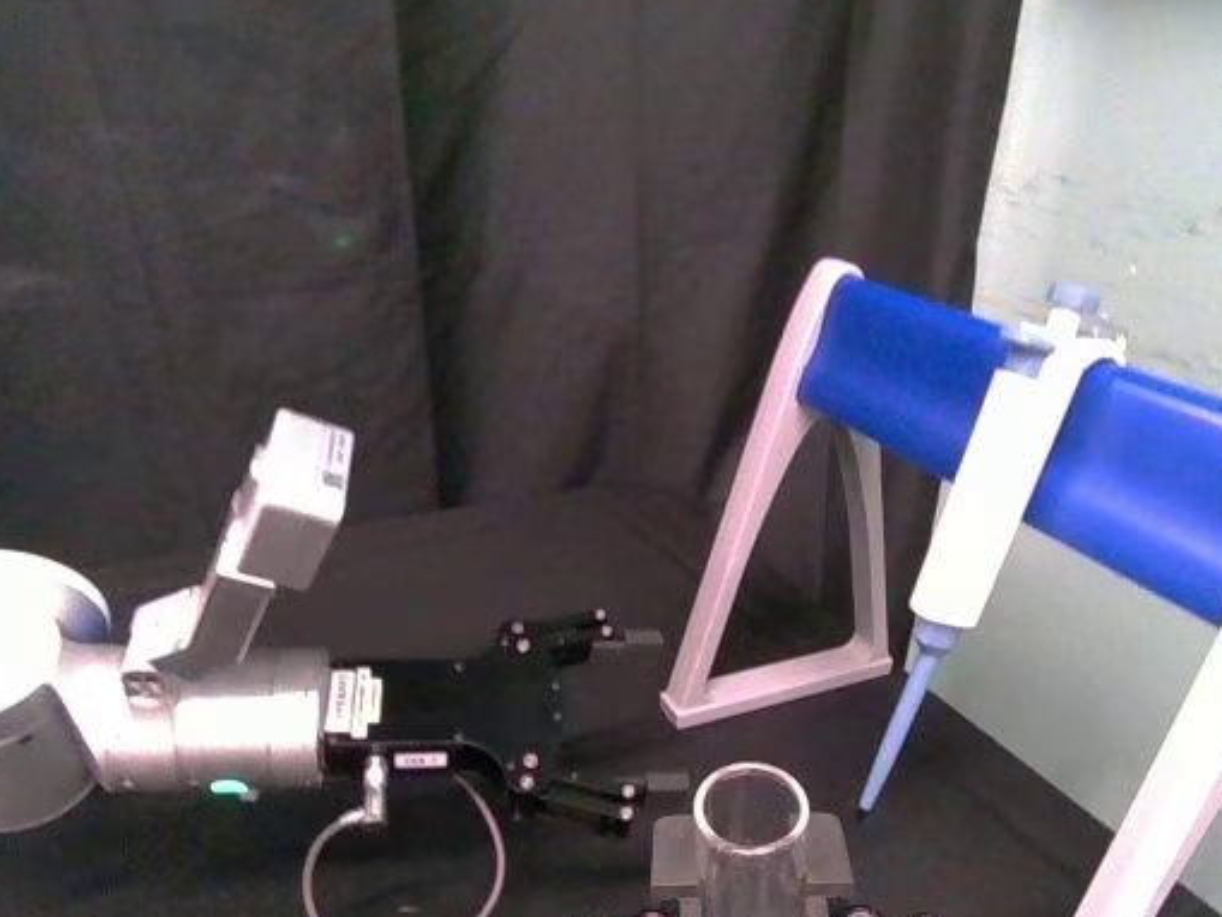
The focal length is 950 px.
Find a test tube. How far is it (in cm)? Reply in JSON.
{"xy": [750, 802], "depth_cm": 14.8}
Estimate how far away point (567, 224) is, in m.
0.76
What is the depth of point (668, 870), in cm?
14.4
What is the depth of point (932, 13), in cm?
74.2
